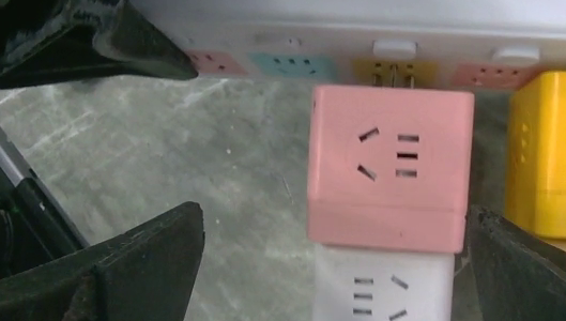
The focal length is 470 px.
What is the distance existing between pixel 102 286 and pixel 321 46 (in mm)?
109

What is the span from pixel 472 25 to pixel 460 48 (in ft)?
0.04

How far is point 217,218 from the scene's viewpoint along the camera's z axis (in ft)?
0.99

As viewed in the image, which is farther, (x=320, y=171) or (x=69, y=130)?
(x=69, y=130)

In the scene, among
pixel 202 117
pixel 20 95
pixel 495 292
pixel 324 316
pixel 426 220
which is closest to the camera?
pixel 495 292

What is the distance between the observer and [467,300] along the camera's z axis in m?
0.24

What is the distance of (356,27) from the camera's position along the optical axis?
0.490ft

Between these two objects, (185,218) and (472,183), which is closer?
(185,218)

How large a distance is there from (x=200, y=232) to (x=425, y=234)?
7.7 centimetres

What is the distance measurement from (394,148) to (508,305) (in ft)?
0.24

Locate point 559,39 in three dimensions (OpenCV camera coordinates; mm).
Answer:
(87, -38, 135)

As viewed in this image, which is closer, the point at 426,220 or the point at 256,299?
the point at 426,220

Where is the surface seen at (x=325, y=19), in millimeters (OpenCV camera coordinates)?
(14, -46, 151)

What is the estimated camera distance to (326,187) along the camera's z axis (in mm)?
168

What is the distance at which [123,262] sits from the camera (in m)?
0.10

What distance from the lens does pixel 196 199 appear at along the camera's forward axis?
31.0 centimetres

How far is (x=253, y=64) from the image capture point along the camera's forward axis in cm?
19.6

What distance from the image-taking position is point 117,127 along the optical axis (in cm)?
34.2

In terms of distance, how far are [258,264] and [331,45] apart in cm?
16.4

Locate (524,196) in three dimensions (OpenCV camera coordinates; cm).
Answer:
(9.4, 1.4, 16.9)

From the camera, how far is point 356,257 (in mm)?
177

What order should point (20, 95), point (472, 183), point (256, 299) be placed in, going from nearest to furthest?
point (472, 183)
point (256, 299)
point (20, 95)

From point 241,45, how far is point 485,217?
0.11 m
